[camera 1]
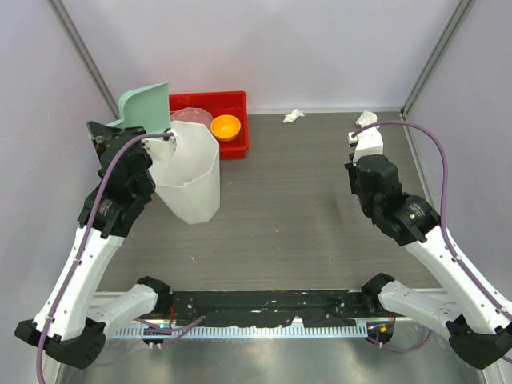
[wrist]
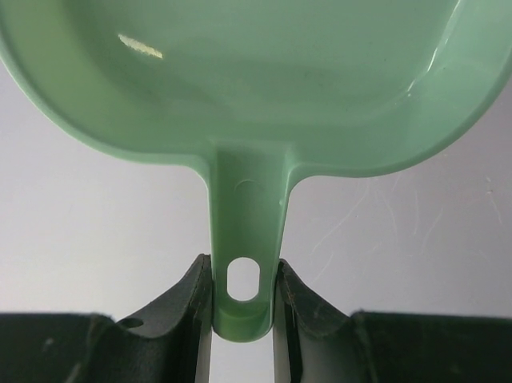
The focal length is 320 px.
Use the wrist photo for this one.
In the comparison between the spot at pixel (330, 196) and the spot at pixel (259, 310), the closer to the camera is the spot at pixel (259, 310).
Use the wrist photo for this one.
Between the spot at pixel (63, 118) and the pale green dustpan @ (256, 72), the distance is 53 mm.
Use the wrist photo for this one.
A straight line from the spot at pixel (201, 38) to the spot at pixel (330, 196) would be 327 mm long.
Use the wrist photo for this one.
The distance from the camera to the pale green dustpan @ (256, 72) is 92 mm.
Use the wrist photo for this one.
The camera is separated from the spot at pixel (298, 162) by 85 mm.
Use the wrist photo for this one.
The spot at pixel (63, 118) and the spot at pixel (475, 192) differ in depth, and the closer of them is the spot at pixel (63, 118).
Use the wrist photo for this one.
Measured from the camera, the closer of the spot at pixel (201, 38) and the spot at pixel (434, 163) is the spot at pixel (201, 38).
